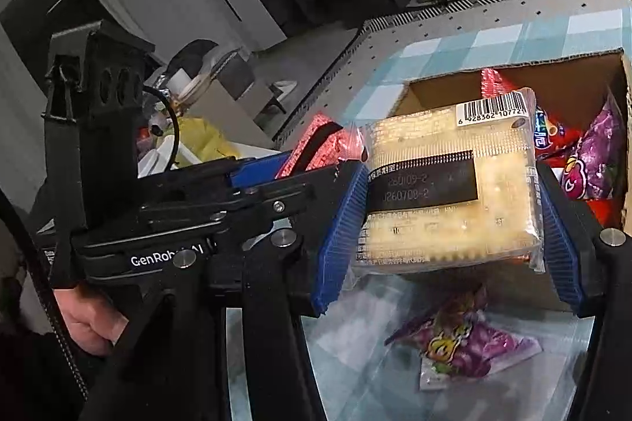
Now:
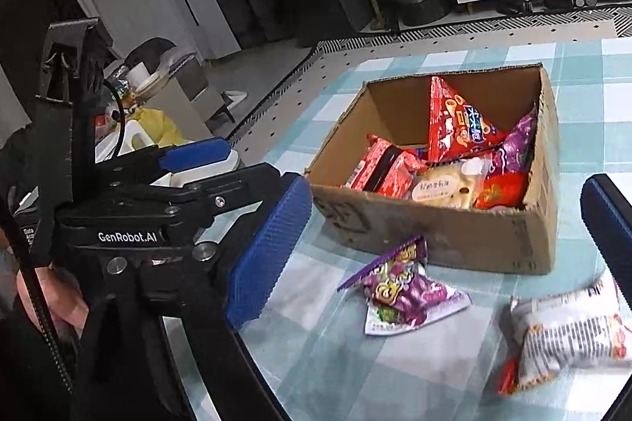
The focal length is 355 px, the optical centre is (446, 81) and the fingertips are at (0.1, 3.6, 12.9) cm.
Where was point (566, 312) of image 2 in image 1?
out of view
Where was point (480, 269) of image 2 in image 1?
[553, 307]
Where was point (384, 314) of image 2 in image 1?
[441, 367]
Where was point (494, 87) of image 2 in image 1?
[564, 79]
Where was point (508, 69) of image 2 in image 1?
[580, 58]
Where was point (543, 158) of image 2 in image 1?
out of view
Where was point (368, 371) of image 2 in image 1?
out of view
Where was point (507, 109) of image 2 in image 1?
[577, 99]
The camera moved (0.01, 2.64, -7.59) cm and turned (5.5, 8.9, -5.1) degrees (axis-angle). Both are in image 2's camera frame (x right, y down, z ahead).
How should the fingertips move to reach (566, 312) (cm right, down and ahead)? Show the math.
In image 1: out of view, so can't triangulate
Depth by eye: about 18.4 cm
Right of the camera: about 7.8 cm
Down from the camera: about 14.9 cm
From the fingertips = (right, down, depth) - fingertips = (7.8, 14.9, 18.4) - (0.1, 3.6, 12.9) = (7.7, 11.3, 5.5) cm
Is that point where the fingertips would close? no
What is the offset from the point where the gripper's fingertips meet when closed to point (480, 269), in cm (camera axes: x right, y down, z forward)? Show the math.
In image 1: (553, 307)
Lens distortion: too large to triangulate
Depth by eye: about 27.6 cm
Right of the camera: about 3.0 cm
Down from the camera: about 16.3 cm
From the fingertips = (right, down, depth) - fingertips = (3.0, 16.3, 27.6) - (0.1, 3.6, 12.9) = (2.9, 12.7, 14.7) cm
Is that point where the fingertips would close? no
